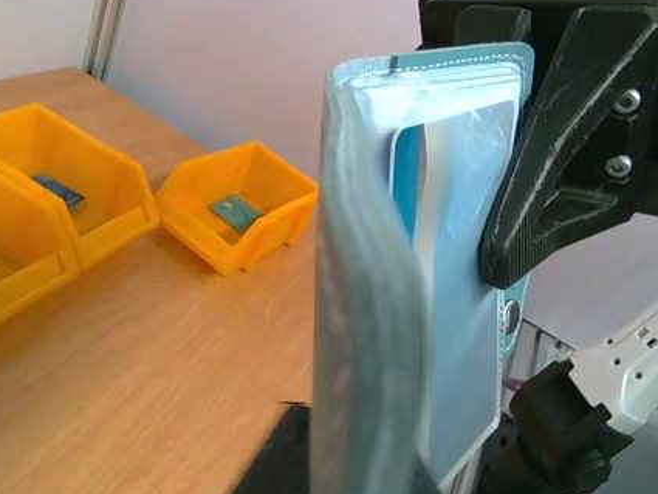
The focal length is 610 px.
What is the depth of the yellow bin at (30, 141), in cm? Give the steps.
Real span ≈ 18.3 cm
Edges: (4, 113), (135, 238)
Apparent span = √((135 - 4)² + (238 - 113)²) = 181 px
Depth = focal length · real span / apparent span = 610 · 18.3 / 181 = 61.7 cm
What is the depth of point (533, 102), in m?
0.158
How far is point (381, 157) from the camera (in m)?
0.102
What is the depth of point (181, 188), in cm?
67.5
